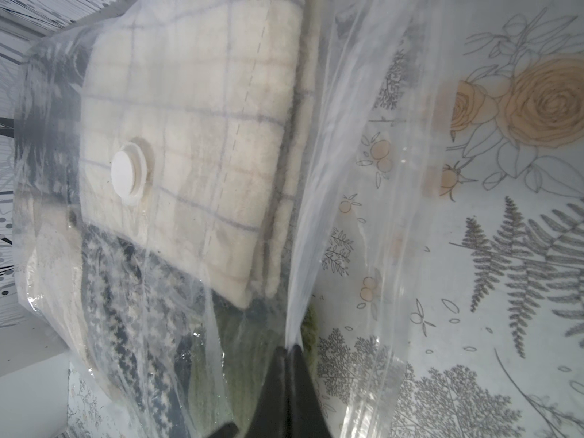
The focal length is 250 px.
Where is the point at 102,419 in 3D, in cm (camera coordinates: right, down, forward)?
(-32.1, 31.6, 40.5)

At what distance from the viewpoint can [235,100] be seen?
6.16 inches

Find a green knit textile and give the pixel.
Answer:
(244, 364)

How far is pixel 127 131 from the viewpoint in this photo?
0.731ft

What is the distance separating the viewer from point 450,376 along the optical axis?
0.15 meters

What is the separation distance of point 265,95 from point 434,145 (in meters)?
0.10

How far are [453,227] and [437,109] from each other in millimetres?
65

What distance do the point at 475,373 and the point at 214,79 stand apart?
0.764ft

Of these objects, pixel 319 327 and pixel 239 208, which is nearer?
pixel 239 208

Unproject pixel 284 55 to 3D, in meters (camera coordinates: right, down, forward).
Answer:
(-0.005, -0.089, 0.142)

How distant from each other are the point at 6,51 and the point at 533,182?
2.682 ft

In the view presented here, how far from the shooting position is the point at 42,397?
0.45 metres

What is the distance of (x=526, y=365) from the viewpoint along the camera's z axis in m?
0.13

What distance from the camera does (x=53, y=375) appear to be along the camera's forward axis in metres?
0.45

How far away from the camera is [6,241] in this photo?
0.52 meters

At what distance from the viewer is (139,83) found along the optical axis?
0.21 metres

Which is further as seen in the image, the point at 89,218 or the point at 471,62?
the point at 89,218
